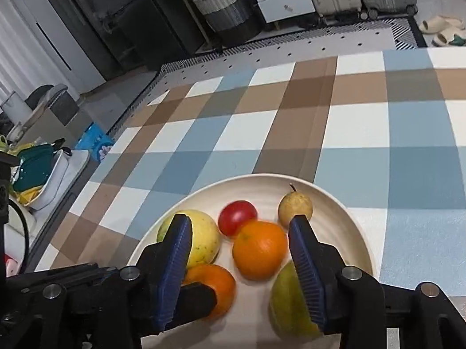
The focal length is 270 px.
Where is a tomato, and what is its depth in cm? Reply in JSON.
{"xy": [240, 211], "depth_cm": 20.4}
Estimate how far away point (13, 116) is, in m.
1.180
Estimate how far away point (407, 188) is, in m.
0.185
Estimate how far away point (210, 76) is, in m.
1.722
